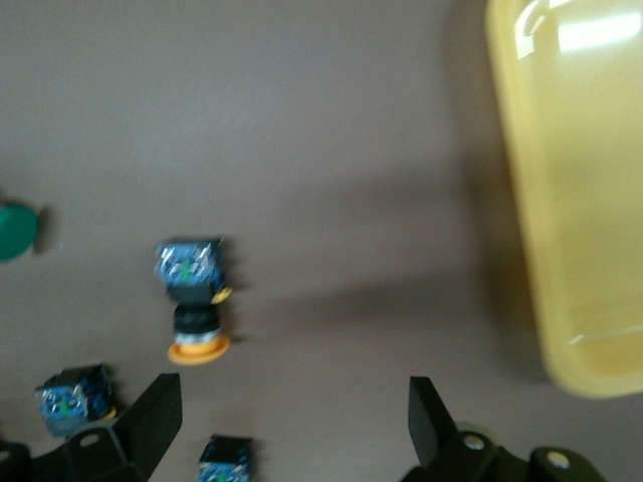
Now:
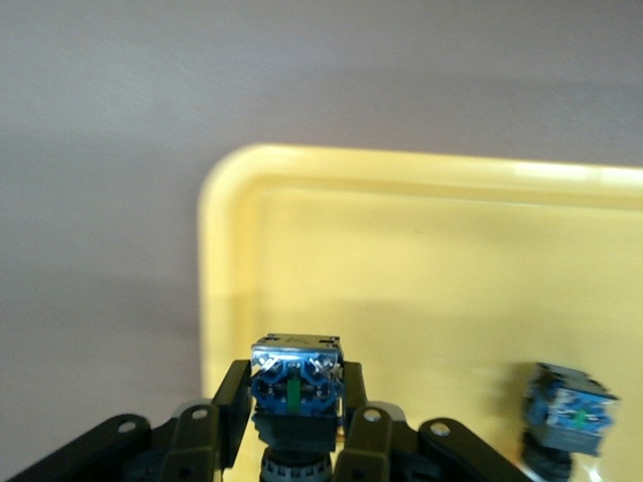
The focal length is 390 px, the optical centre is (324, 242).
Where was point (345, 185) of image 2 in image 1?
out of view
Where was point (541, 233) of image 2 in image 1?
out of view
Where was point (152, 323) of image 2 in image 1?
[422, 198]
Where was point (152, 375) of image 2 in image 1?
[431, 253]
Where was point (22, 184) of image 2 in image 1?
[277, 99]
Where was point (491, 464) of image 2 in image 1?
on the gripper
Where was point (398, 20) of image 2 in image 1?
out of view
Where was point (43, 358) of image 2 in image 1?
[324, 270]
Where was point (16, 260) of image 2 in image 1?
[283, 177]
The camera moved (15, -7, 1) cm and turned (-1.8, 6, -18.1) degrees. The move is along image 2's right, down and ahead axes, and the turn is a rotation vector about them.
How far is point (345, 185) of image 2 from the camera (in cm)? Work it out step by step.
In image 1: out of view, so can't triangulate
Depth ≈ 21.0 cm
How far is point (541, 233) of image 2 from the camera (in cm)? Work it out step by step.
In image 1: out of view, so can't triangulate
Depth ≈ 21.8 cm
